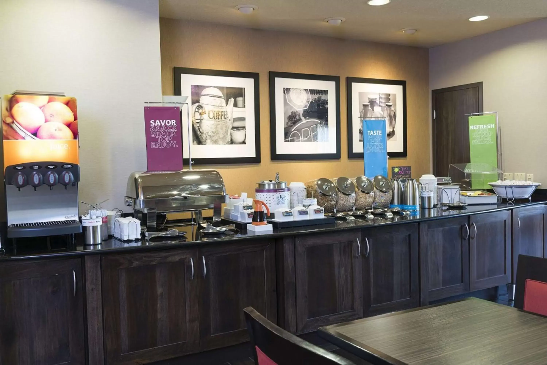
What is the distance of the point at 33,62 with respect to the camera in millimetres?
3373

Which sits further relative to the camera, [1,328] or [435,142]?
[435,142]

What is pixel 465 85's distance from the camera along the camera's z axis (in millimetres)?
5879

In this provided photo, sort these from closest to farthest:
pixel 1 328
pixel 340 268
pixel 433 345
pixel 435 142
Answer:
pixel 433 345 → pixel 1 328 → pixel 340 268 → pixel 435 142

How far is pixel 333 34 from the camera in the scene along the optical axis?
5.54 metres

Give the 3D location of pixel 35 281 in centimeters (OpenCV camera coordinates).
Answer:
(-131, 55, 256)

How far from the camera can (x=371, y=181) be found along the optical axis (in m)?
4.12

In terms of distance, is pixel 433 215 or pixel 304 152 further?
pixel 304 152

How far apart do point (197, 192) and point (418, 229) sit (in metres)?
1.75

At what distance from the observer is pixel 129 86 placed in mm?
3693

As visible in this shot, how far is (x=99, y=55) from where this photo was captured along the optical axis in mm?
3586

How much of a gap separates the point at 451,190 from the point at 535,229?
933 millimetres

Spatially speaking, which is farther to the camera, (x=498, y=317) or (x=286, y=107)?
(x=286, y=107)

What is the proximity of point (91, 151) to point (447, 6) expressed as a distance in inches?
139

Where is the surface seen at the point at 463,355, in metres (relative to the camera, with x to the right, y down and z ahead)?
(0.55, 0.51, 1.35)

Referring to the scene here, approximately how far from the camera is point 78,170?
9.39ft

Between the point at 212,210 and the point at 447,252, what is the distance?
7.81ft

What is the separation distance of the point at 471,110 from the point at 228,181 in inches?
126

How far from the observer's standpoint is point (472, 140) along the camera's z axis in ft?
18.2

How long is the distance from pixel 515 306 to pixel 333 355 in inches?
52.9

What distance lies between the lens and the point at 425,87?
642 cm

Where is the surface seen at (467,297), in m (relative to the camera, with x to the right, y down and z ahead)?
(1.78, 1.05, 4.25)

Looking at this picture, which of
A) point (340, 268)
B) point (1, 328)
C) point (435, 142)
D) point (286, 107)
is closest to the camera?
point (1, 328)
